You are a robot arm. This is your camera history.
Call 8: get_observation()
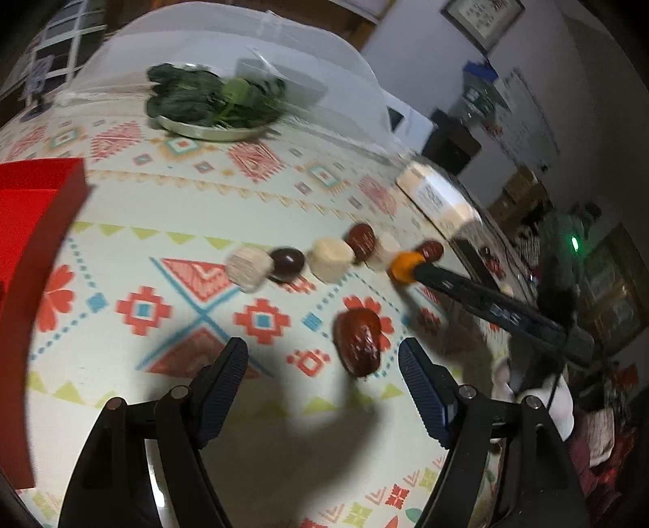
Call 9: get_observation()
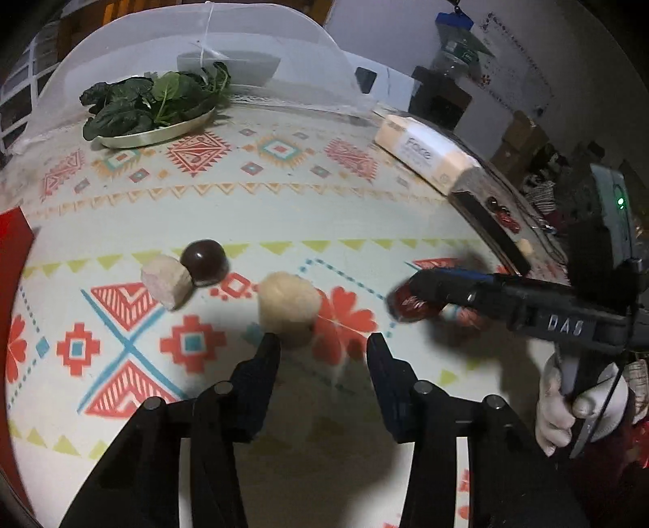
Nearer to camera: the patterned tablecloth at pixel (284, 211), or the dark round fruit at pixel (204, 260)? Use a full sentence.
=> From the camera's viewpoint, the closer of the patterned tablecloth at pixel (284, 211) and the dark round fruit at pixel (204, 260) is the dark round fruit.
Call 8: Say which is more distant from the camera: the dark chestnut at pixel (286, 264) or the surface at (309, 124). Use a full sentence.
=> Ranking the dark chestnut at pixel (286, 264) and the surface at (309, 124) by depth, the farther comes out as the surface at (309, 124).
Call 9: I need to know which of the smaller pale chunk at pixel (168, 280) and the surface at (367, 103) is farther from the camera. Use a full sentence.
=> Looking at the smaller pale chunk at pixel (168, 280) and the surface at (367, 103), the one further back is the surface at (367, 103).
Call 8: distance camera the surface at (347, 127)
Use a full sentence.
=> The surface at (347, 127) lies at roughly 15.8 in from the camera.
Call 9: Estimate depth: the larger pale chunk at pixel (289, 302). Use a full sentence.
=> The distance between the lens and the larger pale chunk at pixel (289, 302) is 4.7 in.
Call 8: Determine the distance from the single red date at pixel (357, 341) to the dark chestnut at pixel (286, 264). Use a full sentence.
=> The direct distance between the single red date at pixel (357, 341) and the dark chestnut at pixel (286, 264) works out to 2.7 in.
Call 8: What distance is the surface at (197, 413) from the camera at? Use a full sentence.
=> The surface at (197, 413) sits 2.5 in from the camera.
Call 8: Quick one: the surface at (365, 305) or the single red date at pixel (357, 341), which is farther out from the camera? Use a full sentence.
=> Of the single red date at pixel (357, 341) and the surface at (365, 305), the more remote from the camera is the surface at (365, 305).
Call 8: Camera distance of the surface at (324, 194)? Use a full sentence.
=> The depth of the surface at (324, 194) is 11.1 in.
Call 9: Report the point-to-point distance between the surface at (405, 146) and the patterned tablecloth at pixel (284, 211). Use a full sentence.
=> The 3D distance between the surface at (405, 146) and the patterned tablecloth at pixel (284, 211) comes to 9.0 in.
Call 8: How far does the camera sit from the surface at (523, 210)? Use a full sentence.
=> The surface at (523, 210) lies at roughly 79.9 in from the camera.
